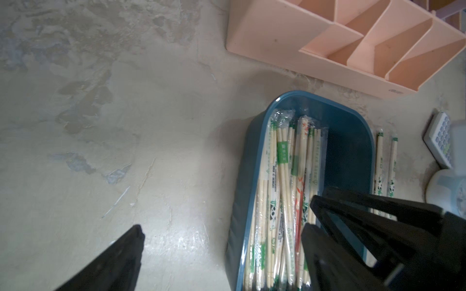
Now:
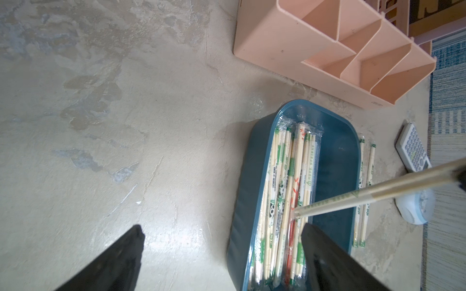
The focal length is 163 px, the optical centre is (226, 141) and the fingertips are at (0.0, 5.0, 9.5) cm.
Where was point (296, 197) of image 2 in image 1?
[301, 198]
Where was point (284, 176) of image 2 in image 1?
[287, 176]
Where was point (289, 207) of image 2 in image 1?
[293, 208]
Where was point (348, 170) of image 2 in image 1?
[360, 167]
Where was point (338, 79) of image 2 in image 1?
[344, 66]
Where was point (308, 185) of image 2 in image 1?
[315, 185]
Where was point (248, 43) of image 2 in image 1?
[238, 35]
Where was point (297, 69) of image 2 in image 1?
[296, 59]
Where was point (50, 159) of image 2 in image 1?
[46, 163]
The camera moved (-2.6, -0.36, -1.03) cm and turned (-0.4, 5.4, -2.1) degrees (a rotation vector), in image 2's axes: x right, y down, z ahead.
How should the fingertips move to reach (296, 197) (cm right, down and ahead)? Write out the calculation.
Same point in image 1: (301, 198)
Lens distortion: small
Without the rotation = (301, 198) rotated by (0.4, -5.4, 2.1) degrees = (281, 197)
Shift in x = 281 - 296 = -15 px
Pixels from centre = 281 - 226 = 55 px
Depth = (focal length * move right - pixels from centre * move ahead) / shift = (163 * (-2.6) - 55 * (-1.03)) / (-15) = (-423.8 - (-56.65)) / (-15) = -367.15 / (-15) = 24.5 cm
Right of the camera ~ 10.6 cm
Down from the camera ~ 8.0 cm
Offset = (right, down, depth) - fingertips = (10.6, 8.0, 24.5) - (0.0, 5.0, 9.5) = (10.6, 3.0, 15.0) cm
Between the fingers? no
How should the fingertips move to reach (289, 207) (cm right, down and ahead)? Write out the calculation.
Same point in image 1: (293, 208)
Lens distortion: small
Without the rotation = (293, 208) rotated by (0.4, -5.4, 2.1) degrees = (273, 207)
Shift in x = 273 - 289 = -16 px
Pixels from centre = 273 - 226 = 47 px
Depth = (focal length * move right - pixels from centre * move ahead) / shift = (163 * (-2.6) - 47 * (-1.03)) / (-16) = (-423.8 - (-48.41)) / (-16) = -375.39 / (-16) = 23.5 cm
Right of the camera ~ 9.1 cm
Down from the camera ~ 8.9 cm
Offset = (right, down, depth) - fingertips = (9.1, 8.9, 23.5) - (0.0, 5.0, 9.5) = (9.1, 3.9, 14.0) cm
Between the fingers? no
